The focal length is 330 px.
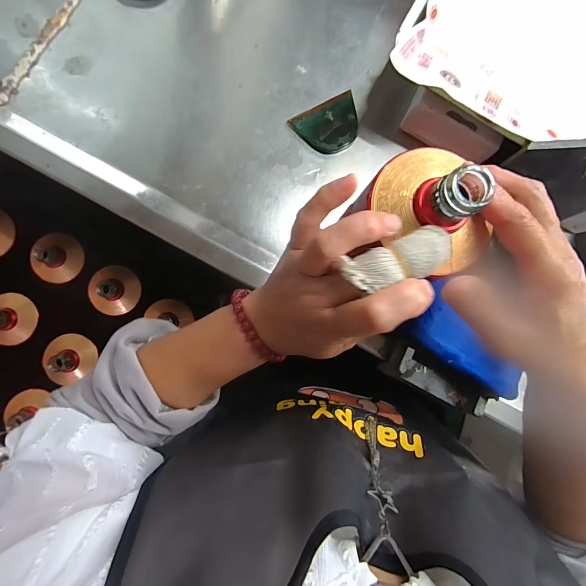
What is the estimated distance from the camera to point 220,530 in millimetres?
179

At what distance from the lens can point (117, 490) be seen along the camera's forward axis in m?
0.211

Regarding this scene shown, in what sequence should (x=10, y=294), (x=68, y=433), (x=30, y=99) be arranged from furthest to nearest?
(x=10, y=294), (x=30, y=99), (x=68, y=433)

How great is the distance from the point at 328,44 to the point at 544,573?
0.519 m

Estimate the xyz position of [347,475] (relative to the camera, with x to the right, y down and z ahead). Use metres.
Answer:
(0.034, 0.112, 0.199)

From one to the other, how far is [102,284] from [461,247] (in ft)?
1.566

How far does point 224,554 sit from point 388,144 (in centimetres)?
41.4

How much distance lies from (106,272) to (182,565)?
45.8 cm

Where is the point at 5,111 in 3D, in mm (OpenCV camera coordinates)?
(-302, -191, 342)

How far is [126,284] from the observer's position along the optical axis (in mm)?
515

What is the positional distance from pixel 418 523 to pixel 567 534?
0.525 feet

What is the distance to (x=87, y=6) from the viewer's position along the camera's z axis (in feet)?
1.224

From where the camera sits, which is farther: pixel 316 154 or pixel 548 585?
pixel 316 154

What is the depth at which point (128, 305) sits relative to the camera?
1.720 ft

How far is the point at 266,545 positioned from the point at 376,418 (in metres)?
0.135

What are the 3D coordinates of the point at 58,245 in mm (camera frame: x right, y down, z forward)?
(-362, -73, 501)

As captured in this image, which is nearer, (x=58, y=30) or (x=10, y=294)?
(x=58, y=30)

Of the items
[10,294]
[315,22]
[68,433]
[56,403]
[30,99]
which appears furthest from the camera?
[10,294]

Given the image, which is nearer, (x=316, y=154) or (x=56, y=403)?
(x=56, y=403)

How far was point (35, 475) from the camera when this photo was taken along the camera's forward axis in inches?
8.62

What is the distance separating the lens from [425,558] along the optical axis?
17.1 cm

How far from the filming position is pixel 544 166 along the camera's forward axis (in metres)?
0.314

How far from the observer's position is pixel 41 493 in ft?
0.677
